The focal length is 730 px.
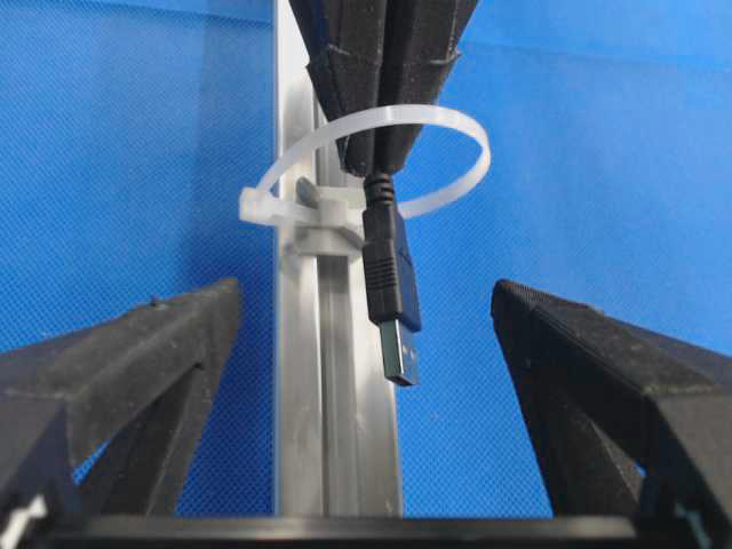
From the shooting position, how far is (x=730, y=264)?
246 mm

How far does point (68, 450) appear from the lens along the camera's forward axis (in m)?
0.079

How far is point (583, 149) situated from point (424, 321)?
0.308 ft

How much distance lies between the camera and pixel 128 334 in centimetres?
10.5

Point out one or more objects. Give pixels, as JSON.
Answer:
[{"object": "wire", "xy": [389, 291]}]

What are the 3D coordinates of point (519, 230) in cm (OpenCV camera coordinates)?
(5.4, -1.3, 23.8)

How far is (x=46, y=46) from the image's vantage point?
9.16 inches

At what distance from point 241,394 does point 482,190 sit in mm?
105

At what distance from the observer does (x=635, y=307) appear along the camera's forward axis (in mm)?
232

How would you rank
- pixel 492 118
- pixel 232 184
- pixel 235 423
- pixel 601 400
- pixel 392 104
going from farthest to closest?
pixel 492 118, pixel 232 184, pixel 235 423, pixel 392 104, pixel 601 400

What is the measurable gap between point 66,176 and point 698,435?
19.0 cm

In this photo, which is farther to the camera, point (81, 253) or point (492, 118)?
point (492, 118)

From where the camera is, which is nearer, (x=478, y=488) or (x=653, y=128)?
(x=478, y=488)

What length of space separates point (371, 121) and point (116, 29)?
13.5 cm

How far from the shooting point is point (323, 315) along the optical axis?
0.183 metres

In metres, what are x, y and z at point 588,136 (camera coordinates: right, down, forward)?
(0.085, -0.048, 0.261)

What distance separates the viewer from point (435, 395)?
207 mm

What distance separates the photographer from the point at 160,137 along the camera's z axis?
0.228 metres
